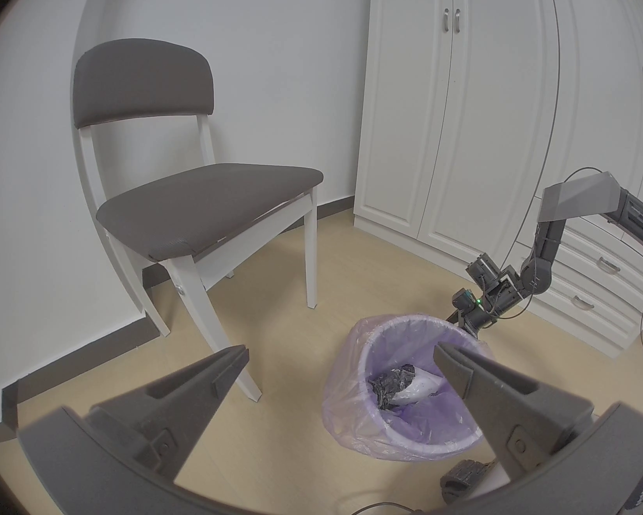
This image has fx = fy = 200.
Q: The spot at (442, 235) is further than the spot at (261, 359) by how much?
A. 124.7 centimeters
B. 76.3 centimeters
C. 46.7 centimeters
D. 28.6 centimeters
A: D
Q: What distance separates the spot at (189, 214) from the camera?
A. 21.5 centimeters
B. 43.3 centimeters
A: A
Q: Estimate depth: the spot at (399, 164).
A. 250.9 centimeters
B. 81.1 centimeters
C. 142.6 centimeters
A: B
